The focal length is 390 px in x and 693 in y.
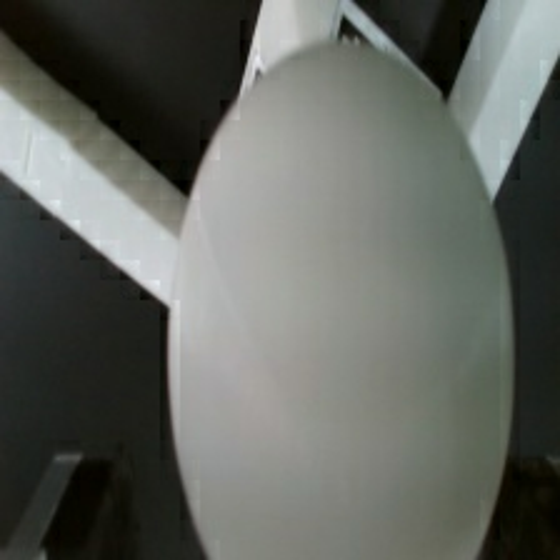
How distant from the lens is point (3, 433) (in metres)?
0.251

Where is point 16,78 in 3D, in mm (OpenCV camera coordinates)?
(-122, -51, 180)

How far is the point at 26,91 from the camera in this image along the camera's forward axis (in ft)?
0.590

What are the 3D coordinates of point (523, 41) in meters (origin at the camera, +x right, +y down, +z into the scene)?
(0.101, -0.055, 0.166)

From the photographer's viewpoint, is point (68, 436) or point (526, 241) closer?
point (526, 241)

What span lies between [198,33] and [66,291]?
115mm

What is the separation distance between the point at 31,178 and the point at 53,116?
1.9 cm

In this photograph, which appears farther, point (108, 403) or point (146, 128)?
point (108, 403)

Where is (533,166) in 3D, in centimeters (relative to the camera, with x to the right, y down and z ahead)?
(13.4, -3.3, 21.2)

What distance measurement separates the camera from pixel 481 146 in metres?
0.177

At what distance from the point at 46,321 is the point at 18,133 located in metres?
0.079

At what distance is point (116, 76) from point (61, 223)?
5.9cm

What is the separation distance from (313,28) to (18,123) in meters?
0.132

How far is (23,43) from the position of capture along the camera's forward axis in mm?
192

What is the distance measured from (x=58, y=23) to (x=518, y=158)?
237 mm

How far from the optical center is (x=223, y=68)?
0.645 feet

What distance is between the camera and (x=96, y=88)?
0.199m

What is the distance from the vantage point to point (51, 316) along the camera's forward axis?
0.757ft

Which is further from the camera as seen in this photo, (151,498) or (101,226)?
(151,498)

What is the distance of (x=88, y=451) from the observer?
25.5 centimetres

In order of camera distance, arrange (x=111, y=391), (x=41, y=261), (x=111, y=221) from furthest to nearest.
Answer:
(x=111, y=391) → (x=41, y=261) → (x=111, y=221)

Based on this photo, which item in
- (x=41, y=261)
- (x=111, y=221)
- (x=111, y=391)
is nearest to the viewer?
(x=111, y=221)

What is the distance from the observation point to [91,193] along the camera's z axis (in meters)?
0.182
